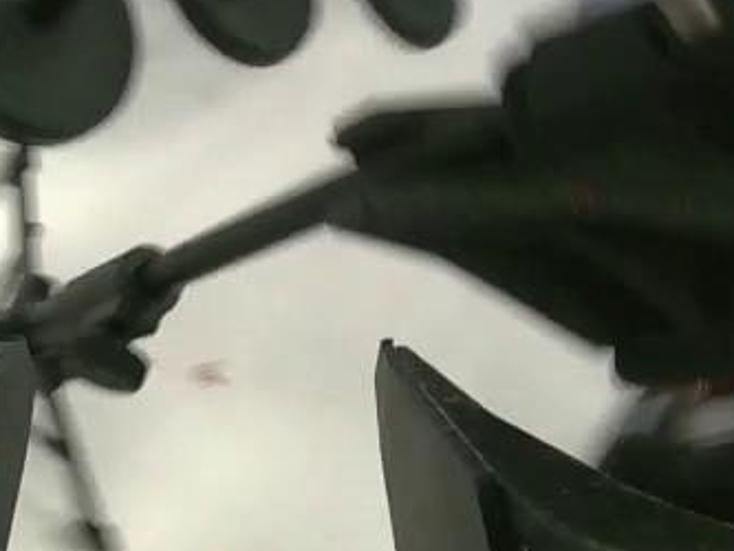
Distance from the fingertips to the tripod leg at 100,536: 0.250 m.
